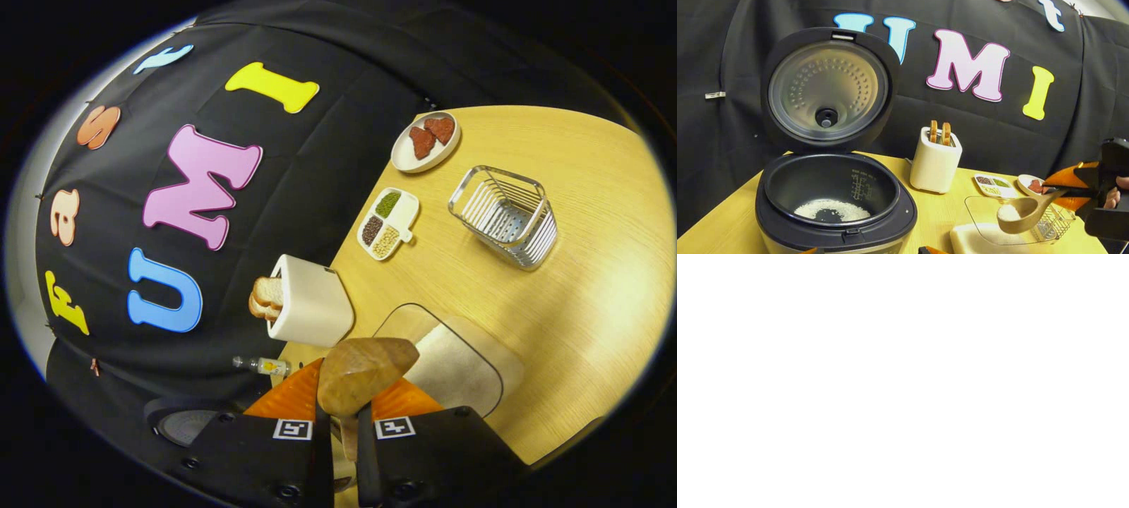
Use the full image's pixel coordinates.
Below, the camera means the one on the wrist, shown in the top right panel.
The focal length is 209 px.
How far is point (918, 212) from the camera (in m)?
0.510
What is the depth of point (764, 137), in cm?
85.9
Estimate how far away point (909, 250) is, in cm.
37.9
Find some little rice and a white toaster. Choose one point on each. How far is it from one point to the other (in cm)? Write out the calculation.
Little rice: at (840, 207), depth ≈ 40.9 cm
White toaster: at (935, 160), depth ≈ 55.9 cm
Offset across the image ≈ 26.2 cm
Depth offset = 55.9 - 40.9 = 15.0 cm
Total distance = sqrt(offset across the image^2 + depth offset^2) = sqrt(26.2^2 + 15.0^2) = 30.2 cm
